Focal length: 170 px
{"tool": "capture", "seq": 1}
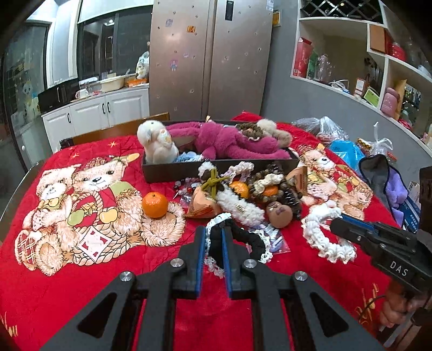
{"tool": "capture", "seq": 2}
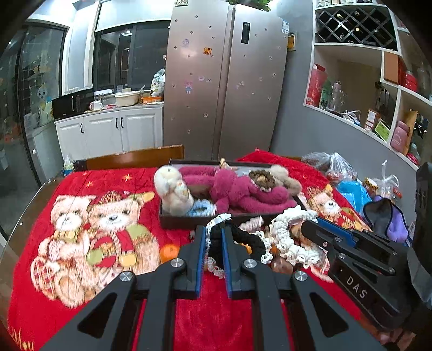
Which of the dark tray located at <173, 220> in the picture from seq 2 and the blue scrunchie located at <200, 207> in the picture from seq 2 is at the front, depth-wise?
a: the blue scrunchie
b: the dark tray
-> b
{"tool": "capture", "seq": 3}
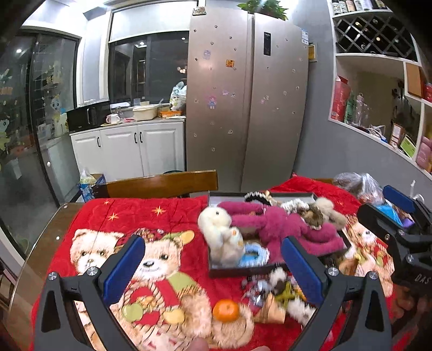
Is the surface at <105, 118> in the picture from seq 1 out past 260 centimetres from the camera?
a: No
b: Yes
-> a
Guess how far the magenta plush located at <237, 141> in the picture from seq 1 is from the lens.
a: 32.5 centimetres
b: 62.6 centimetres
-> a
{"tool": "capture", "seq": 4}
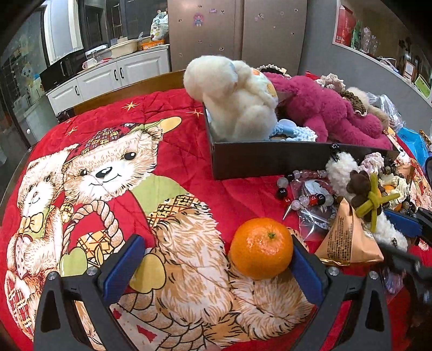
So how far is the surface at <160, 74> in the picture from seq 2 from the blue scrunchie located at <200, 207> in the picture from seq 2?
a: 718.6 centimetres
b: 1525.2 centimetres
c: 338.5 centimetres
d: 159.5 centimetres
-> d
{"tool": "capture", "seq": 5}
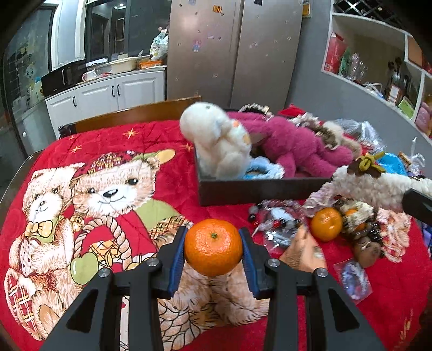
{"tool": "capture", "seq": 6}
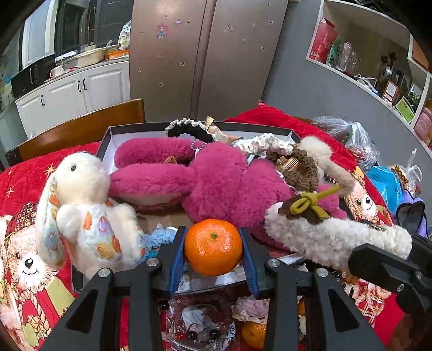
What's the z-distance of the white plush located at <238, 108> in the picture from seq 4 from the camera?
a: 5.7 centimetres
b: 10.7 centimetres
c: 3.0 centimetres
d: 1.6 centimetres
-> b
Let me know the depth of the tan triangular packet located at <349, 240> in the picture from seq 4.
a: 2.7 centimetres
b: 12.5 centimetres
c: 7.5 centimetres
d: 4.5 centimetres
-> c
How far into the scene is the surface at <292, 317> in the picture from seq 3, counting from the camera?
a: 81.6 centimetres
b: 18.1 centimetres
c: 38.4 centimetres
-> b
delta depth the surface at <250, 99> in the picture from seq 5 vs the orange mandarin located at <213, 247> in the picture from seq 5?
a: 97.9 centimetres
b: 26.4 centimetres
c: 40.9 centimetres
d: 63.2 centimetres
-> a
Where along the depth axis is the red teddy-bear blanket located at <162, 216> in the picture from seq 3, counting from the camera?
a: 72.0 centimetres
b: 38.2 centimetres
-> b
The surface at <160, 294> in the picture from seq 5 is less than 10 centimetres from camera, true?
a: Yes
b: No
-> a
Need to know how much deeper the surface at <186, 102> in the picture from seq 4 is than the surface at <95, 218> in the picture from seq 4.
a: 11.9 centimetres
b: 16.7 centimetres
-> a
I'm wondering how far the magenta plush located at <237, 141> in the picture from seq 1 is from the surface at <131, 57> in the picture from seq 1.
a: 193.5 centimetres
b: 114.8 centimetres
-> a
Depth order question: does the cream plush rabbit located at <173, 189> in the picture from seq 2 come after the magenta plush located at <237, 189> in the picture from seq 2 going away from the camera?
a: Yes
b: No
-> b
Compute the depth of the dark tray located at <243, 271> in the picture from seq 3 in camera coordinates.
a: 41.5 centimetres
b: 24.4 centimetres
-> b
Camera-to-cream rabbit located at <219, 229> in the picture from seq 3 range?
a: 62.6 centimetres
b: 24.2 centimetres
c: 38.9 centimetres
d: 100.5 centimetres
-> b
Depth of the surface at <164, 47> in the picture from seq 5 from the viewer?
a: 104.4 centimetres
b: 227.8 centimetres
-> a
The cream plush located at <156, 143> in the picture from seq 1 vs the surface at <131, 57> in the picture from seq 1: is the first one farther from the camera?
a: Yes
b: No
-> b
